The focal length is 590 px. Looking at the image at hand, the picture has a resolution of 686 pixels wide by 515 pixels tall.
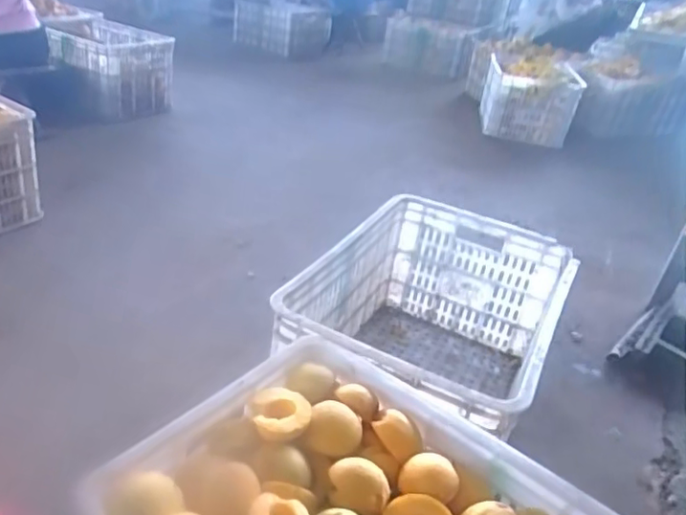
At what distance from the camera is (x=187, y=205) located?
1586 millimetres

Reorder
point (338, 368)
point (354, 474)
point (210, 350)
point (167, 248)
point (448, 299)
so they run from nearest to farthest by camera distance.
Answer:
point (354, 474) < point (338, 368) < point (210, 350) < point (448, 299) < point (167, 248)

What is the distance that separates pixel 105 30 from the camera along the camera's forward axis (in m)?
2.064

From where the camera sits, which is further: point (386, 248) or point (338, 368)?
point (386, 248)

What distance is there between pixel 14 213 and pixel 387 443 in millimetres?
1118

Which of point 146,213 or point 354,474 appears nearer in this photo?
point 354,474

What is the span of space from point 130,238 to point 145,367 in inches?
16.32

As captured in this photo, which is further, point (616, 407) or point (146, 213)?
point (146, 213)

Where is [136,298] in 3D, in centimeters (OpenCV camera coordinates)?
(-43.4, 8.6, 119.2)

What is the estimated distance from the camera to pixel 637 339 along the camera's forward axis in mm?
1328

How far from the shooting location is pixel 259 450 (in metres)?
0.617

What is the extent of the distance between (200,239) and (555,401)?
34.94 inches

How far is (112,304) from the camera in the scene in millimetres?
1165

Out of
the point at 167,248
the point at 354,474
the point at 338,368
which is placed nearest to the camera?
the point at 354,474

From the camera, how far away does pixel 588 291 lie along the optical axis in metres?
1.575

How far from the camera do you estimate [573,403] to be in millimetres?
1210

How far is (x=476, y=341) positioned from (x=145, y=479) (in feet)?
2.886

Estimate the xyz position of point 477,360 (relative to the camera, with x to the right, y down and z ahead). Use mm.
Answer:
(271, 210, 1224)

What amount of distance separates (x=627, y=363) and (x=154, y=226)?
3.727 ft

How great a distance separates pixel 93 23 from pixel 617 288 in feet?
6.446

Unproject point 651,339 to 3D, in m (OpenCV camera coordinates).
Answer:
(0.646, 0.174, 1.306)

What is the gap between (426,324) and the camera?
51.81 inches

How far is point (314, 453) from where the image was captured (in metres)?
0.641
